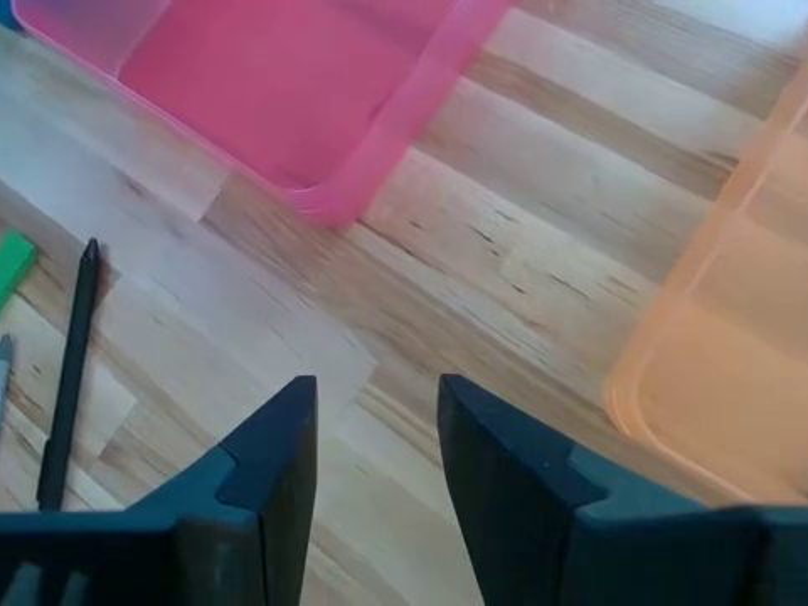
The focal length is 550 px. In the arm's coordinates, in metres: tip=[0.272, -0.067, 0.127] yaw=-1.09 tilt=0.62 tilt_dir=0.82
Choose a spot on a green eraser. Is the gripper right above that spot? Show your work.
Green eraser: pixel (12, 258)
Spot straight below the gripper: (431, 414)
Offset right in the picture ≈ -0.220 m
Offset up in the picture ≈ 0.083 m
Picture right, in the arm's axes = (cos(yaw), sin(yaw)) = (cos(-1.09), sin(-1.09)) = (0.462, -0.887)
Picture up, in the arm's axes = (-sin(yaw), cos(yaw)) = (0.887, 0.462)
Move = offset right × picture right + offset up × picture up = -0.220 × (0.462, -0.887) + 0.083 × (0.887, 0.462) = (-0.028, 0.233) m
Goal = tip + move = (0.272, -0.067) + (-0.028, 0.233) = (0.244, 0.166) m
Distance to move = √((-0.028)² + 0.233²) = 0.235 m
Lined up (within 0.02 m)? 0.235 ≥ 0.02, so no
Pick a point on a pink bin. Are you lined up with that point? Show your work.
Pink bin: pixel (305, 83)
Spot straight below the gripper: (431, 414)
Offset right in the picture ≈ -0.059 m
Offset up in the picture ≈ 0.171 m
Picture right, in the arm's axes = (cos(yaw), sin(yaw)) = (cos(-1.09), sin(-1.09)) = (0.462, -0.887)
Picture up, in the arm's axes = (-sin(yaw), cos(yaw)) = (0.887, 0.462)
Move = offset right × picture right + offset up × picture up = -0.059 × (0.462, -0.887) + 0.171 × (0.887, 0.462) = (0.124, 0.131) m
Goal = tip + move = (0.272, -0.067) + (0.124, 0.131) = (0.396, 0.064) m
Distance to move = √(0.124² + 0.131²) = 0.180 m
Lined up (within 0.02 m)? 0.180 ≥ 0.02, so no
